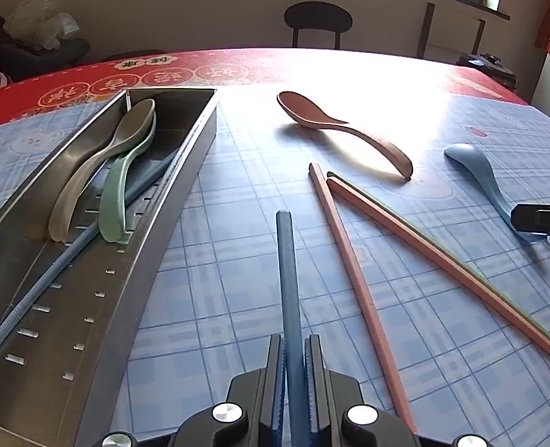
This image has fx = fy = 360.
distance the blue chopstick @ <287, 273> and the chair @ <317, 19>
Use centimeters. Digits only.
126

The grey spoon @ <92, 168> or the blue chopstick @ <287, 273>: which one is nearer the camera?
blue chopstick

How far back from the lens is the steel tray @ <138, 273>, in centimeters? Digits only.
14

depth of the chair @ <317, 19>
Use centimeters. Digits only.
114

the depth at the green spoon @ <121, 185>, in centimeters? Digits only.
21

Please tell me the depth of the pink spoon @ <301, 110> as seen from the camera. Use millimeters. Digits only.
326

